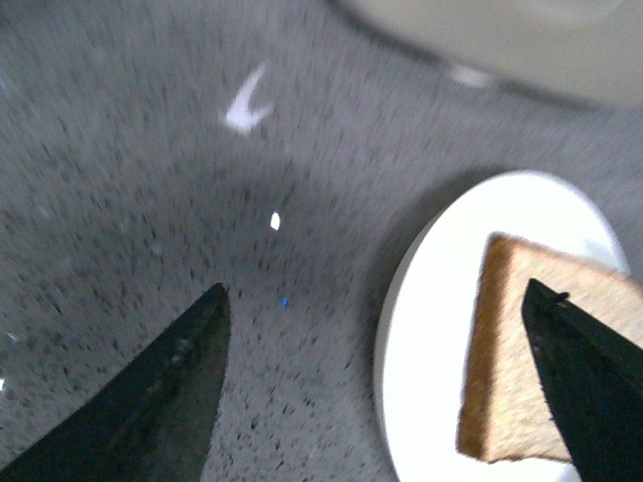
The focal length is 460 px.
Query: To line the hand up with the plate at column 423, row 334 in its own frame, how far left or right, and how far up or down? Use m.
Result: Right: 0.032 metres; down: 0.079 metres.
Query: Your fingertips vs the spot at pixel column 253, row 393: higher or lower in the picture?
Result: Higher.
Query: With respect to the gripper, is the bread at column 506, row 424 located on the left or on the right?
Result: Right.
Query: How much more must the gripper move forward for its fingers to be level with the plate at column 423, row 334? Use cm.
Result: 6.9 centimetres.
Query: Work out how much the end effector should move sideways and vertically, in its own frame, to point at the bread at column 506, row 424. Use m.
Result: Right: 0.069 metres; down: 0.114 metres.
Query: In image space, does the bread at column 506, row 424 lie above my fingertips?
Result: No.
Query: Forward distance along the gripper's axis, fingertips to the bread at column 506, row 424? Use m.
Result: 0.048 metres.
